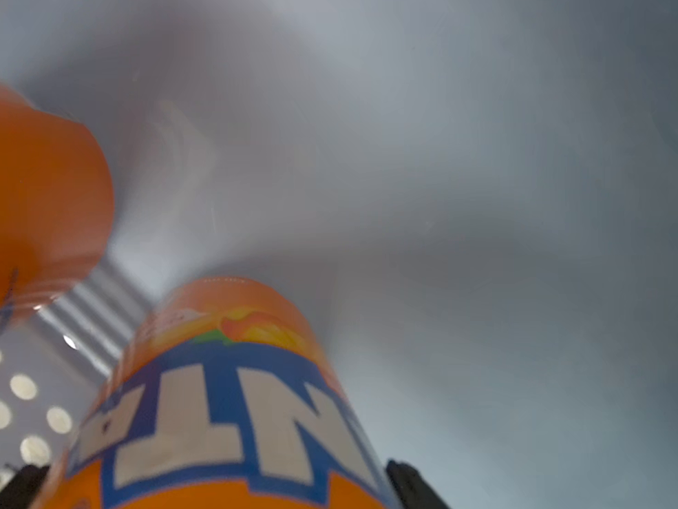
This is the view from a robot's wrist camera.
The orange can at (231, 408) lies at roughly 7.4 cm from the camera.
Of pixel (202, 195) and pixel (13, 191), the one in front from the camera's view is pixel (13, 191).
Measured from the camera, pixel (411, 345) is 16.8 cm away.
